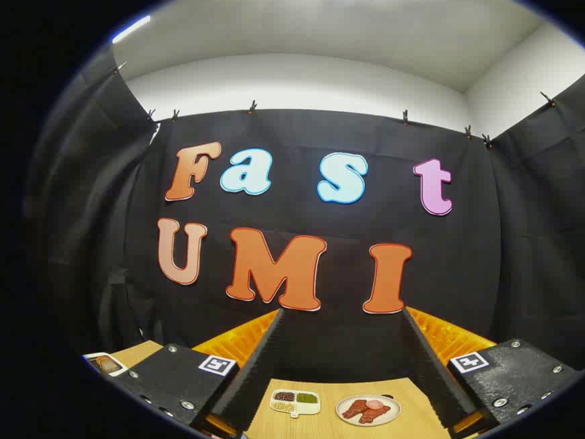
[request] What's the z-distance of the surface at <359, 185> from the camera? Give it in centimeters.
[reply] It's 86.5cm away.
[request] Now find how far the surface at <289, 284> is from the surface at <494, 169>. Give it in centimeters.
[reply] Approximately 120.9cm.
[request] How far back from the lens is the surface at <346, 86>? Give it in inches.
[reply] It's about 74.6in away.
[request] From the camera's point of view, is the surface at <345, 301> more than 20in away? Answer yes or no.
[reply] Yes.
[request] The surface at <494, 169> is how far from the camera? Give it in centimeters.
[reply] The camera is 77.1cm from the surface at <494, 169>.
